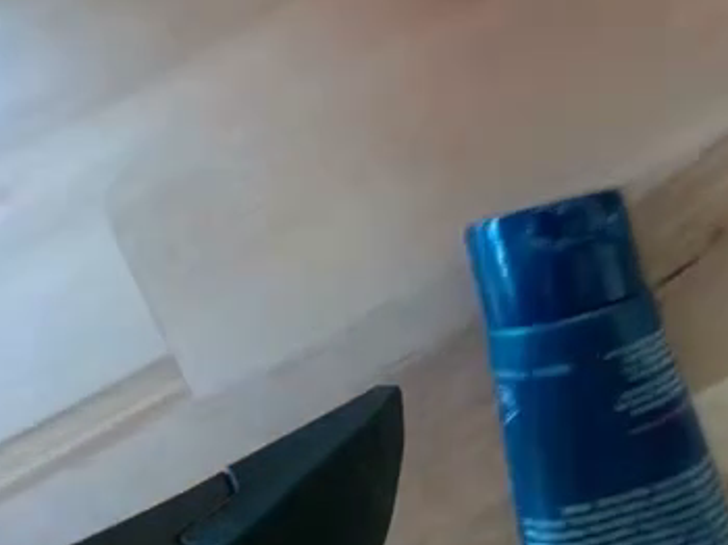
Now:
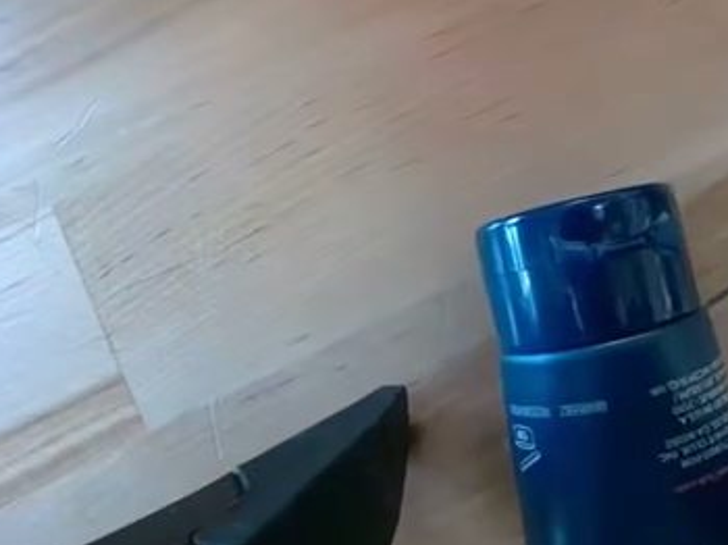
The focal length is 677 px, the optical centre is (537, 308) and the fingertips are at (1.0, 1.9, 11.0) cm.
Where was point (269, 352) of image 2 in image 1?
[297, 332]
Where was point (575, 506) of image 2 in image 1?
[548, 451]
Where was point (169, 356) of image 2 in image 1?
[211, 338]
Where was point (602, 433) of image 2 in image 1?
[568, 391]
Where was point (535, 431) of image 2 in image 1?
[514, 391]
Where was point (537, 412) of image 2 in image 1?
[516, 376]
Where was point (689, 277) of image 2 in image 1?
[635, 264]
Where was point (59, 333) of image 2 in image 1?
[116, 321]
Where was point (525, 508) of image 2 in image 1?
[509, 455]
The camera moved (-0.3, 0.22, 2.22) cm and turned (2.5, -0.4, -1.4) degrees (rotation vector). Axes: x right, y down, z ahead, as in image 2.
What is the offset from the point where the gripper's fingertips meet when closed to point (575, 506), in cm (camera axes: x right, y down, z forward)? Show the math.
Match in image 1: (548, 451)
Lens distortion: small
Corrected for the turn = (548, 451) rotated by (-2.5, 0.4, 1.4) degrees = (549, 482)
Disparity in x = 549 - 575 = -26 px
Pixels from centre = 549 - 537 = 12 px
Depth = (focal length · move right - pixels from centre · move ahead) / disparity = (677 · (-0.3) - 12 · 2.22) / (-26) = (-203.1 - 26.64) / (-26) = -229.74 / (-26) = 8.8 cm
Right of the camera = (x - centre x) · depth / focal length = (575 - 537) · 8.8 / 677 = 0.5 cm
Down from the camera = (y - centre y) · depth / focal length = (506 - 308) · 8.8 / 677 = 2.6 cm
Offset = (right, down, depth) - fingertips = (0.5, 2.6, 8.8) - (1.0, 1.9, 11.0) = (-0.5, 0.7, -2.2) cm
Would the fingertips close on that exact spot? yes
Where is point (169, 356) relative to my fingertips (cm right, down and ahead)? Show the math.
Match in image 1: (211, 338)
Lens distortion: small
Corrected for the turn = (211, 338) rotated by (-2.5, 0.4, 1.4) degrees = (215, 360)
Disparity in x = 215 - 169 = 46 px
Pixels from centre = 215 - 537 = -322 px
Depth = (focal length · move right - pixels from centre · move ahead) / disparity = (677 · (-0.3) - (-322) · 2.22) / 46 = (-203.1 - (-714.84)) / 46 = 511.74 / 46 = 11.1 cm
Right of the camera = (x - centre x) · depth / focal length = (169 - 537) · 11.1 / 677 = -6.0 cm
Down from the camera = (y - centre y) · depth / focal length = (356 - 308) · 11.1 / 677 = 0.8 cm
Offset = (right, down, depth) - fingertips = (-6.0, 0.8, 11.1) - (1.0, 1.9, 11.0) = (-7.0, -1.1, 0.1) cm
Would the fingertips close on that exact spot? no
